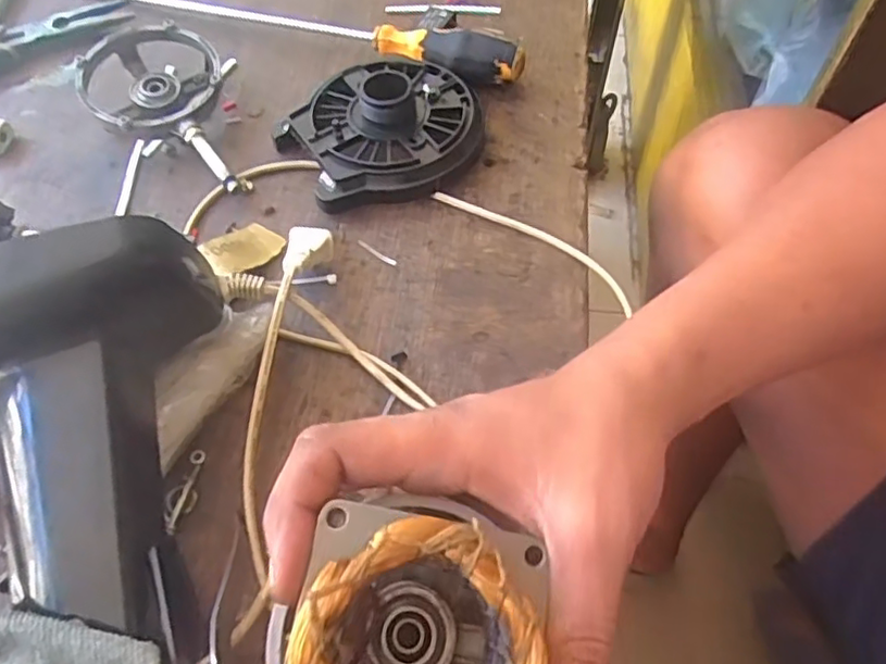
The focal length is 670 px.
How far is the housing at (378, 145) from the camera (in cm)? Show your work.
Endpoints: (273, 136), (485, 136)
True span ≈ 13.6 cm
Span in the image = 485 − 273 = 212 px
Depth = focal length × true span / span in the image = 670 × 13.6 / 212 = 43.0 cm
